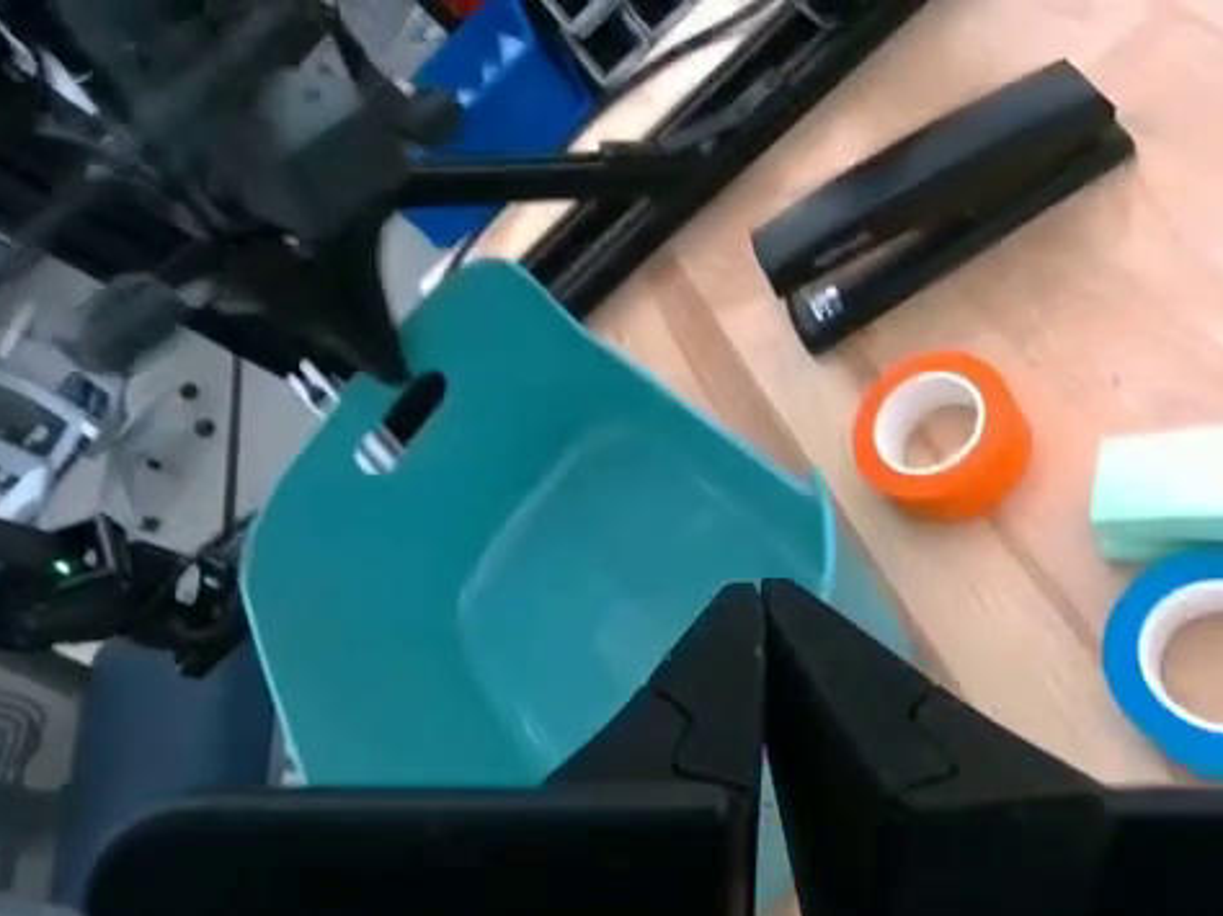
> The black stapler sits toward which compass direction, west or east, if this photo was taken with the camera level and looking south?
west
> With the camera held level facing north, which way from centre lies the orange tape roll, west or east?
east
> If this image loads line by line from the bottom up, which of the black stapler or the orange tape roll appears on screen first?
the orange tape roll
